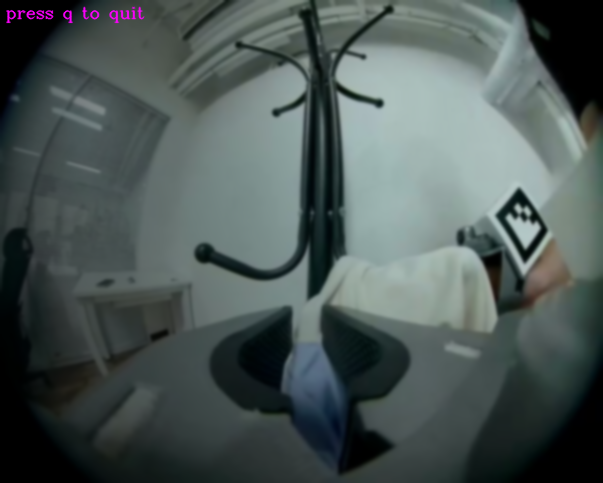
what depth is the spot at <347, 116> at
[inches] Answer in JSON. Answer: {"value_in": 22.5}
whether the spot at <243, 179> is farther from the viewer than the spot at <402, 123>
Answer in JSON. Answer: {"value": true}
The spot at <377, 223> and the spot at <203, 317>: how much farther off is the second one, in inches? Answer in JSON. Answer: {"value_in": 13.5}
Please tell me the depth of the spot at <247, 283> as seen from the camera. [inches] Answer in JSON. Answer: {"value_in": 27.6}
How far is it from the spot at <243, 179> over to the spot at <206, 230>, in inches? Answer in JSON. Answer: {"value_in": 17.0}
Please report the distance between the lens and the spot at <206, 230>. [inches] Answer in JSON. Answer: {"value_in": 34.1}
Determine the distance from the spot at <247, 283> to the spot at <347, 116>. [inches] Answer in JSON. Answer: {"value_in": 39.5}
